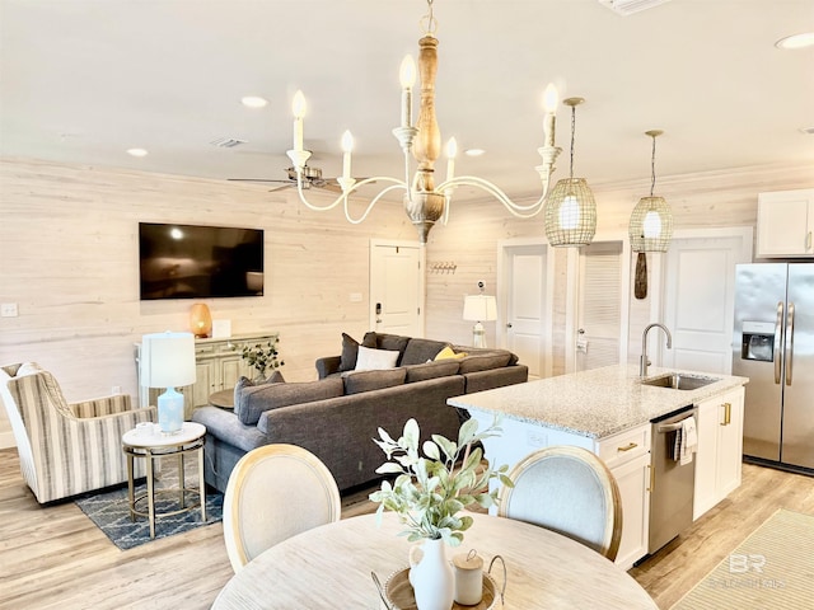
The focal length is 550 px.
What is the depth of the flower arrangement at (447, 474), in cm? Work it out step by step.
Opposite edges: (375, 471), (508, 471)
Physical size ≈ 30.2 cm
Size in pixels = 508 - 375 = 133 px
Depth = focal length * physical size / size in pixels = 550 * 30.2 / 133 = 124.9 cm
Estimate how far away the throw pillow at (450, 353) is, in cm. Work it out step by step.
Opposite edges: (435, 357), (467, 353)
Physical size ≈ 30.4 cm
Size in pixels = sqrt((467 - 435)^2 + (357 - 353)^2) = 32 px
Depth = focal length * physical size / size in pixels = 550 * 30.4 / 32 = 522.5 cm
